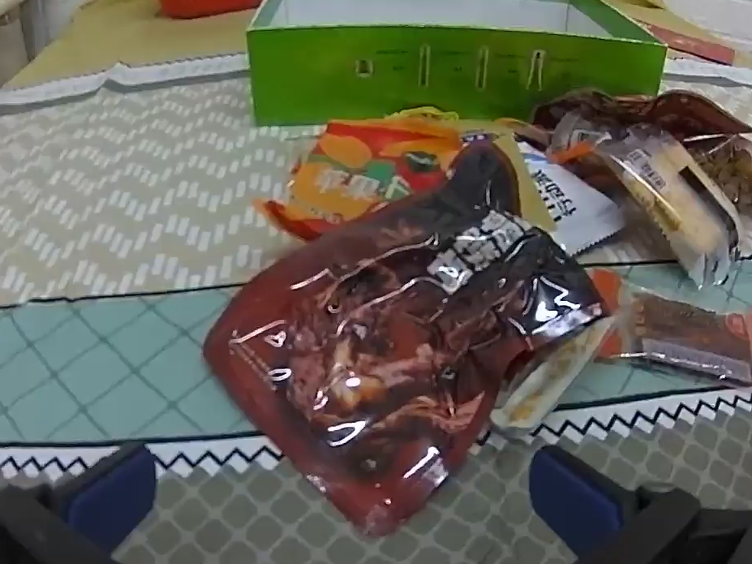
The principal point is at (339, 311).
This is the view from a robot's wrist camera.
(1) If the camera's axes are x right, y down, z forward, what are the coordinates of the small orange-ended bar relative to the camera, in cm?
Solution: 14.1, 1.7, 21.9
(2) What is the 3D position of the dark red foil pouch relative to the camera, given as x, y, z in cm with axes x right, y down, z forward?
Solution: 1.6, 1.5, 20.6
